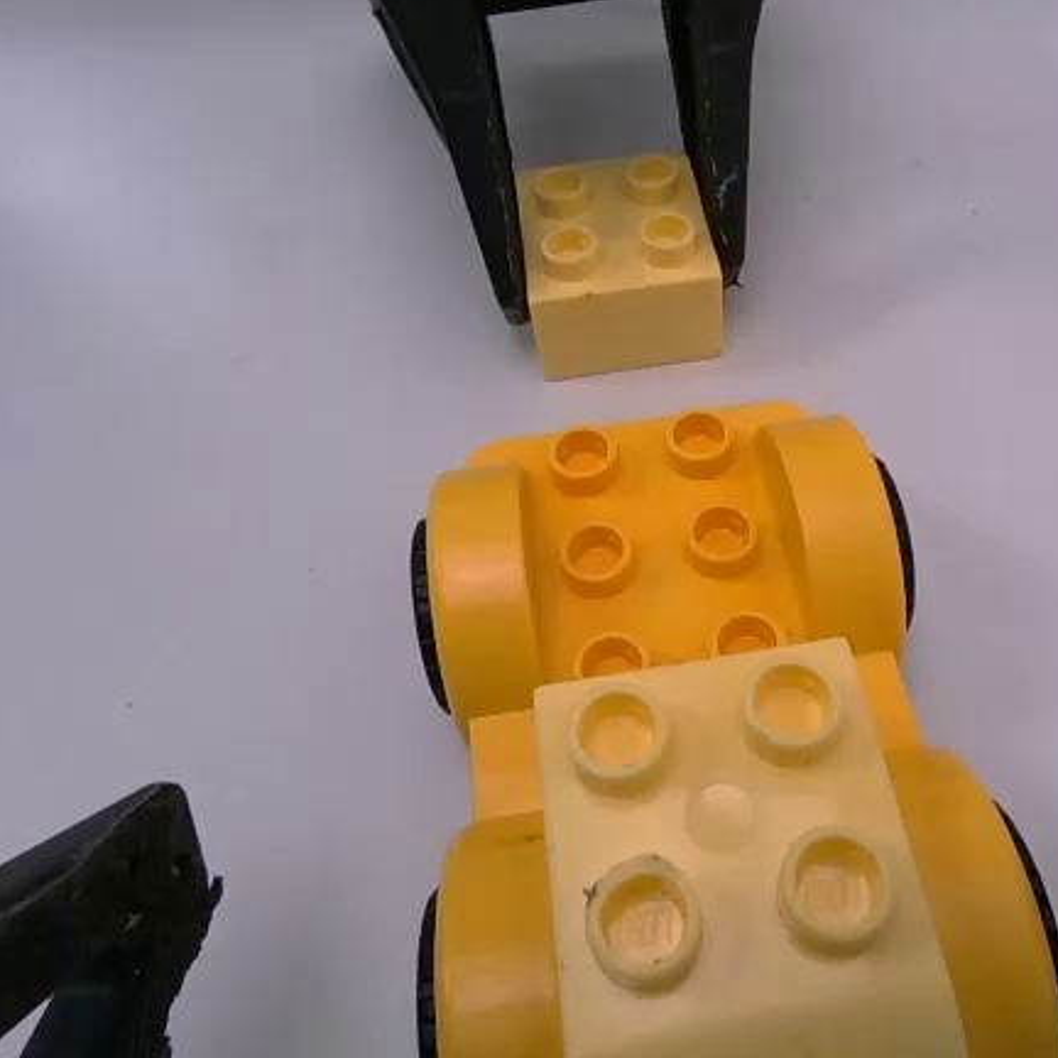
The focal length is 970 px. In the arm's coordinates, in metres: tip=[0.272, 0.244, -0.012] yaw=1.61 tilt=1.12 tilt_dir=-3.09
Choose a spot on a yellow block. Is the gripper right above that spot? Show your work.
Yellow block: at (593, 549)
Going straight down, the gripper lands at: (671, 833)
Error right in the picture ≈ -0.009 m
Error up in the picture ≈ 0.039 m
Picture right, in the arm's axes = (cos(yaw), sin(yaw)) = (cos(1.61), sin(1.61)) = (-0.039, 0.999)
Picture up, in the arm's axes = (-sin(yaw), cos(yaw)) = (-0.999, -0.039)
Move = error right × picture right + error up × picture up = -0.009 × (-0.039, 0.999) + 0.039 × (-0.999, -0.039) = (-0.039, -0.011) m
New position = tip + move = (0.272, 0.244) + (-0.039, -0.011) = (0.233, 0.233) m
Length of the move = √((-0.039)² + (-0.011)²) = 0.041 m
Lined up (within 0.02 m)? 0.041 ≥ 0.02, so no
